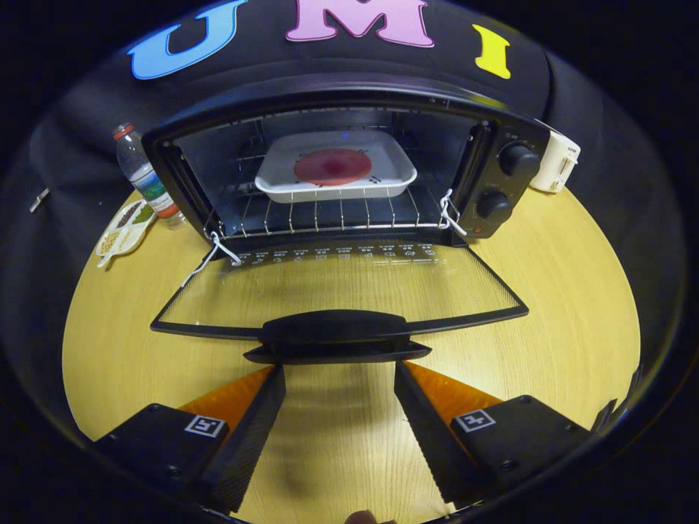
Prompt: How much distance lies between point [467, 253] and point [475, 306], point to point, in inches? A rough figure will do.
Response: roughly 3 inches

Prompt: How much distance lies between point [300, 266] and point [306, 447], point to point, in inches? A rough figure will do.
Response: roughly 8 inches

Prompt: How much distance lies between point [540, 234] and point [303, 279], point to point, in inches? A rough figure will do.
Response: roughly 14 inches

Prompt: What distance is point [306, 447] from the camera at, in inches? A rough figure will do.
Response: roughly 6 inches

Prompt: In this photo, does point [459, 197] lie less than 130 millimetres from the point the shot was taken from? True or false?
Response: false

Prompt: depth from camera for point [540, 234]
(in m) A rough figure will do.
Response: roughly 0.29 metres

